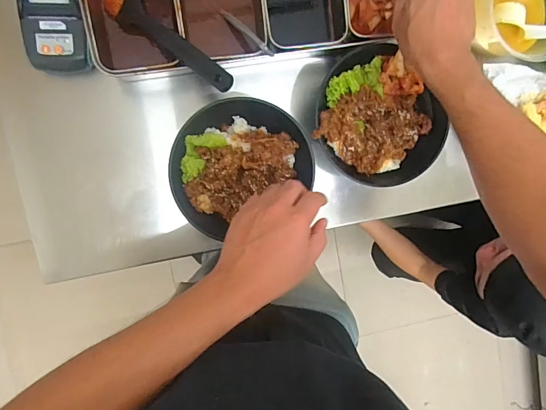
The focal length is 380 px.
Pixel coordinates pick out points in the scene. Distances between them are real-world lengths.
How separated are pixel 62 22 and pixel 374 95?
398 millimetres

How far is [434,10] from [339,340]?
15.06 inches

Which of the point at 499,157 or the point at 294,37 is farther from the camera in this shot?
the point at 294,37

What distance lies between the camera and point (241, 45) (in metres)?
0.529

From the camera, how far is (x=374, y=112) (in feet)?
1.702

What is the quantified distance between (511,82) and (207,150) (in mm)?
445

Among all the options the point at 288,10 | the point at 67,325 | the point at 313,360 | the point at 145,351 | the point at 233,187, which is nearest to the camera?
the point at 145,351

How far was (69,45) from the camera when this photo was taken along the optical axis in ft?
1.557

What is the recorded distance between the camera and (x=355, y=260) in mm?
1358

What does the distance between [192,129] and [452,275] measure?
761 mm

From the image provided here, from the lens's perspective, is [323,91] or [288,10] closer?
[323,91]

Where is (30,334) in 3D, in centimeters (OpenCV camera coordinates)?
(-71.4, 38.2, 112.2)

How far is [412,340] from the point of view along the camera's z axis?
1557mm

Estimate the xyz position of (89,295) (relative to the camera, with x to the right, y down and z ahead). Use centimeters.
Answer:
(-57.5, 28.4, 119.7)

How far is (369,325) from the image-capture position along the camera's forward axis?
1405 millimetres

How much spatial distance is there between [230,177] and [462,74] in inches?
11.15

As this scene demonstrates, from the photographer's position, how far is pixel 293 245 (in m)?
0.351

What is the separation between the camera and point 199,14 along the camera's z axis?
510 mm

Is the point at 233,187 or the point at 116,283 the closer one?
the point at 233,187

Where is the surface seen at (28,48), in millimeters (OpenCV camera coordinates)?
(-293, -187, 463)

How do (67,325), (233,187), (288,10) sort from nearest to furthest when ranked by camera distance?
(233,187), (288,10), (67,325)

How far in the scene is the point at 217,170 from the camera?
0.492 meters

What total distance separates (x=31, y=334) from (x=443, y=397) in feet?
4.796
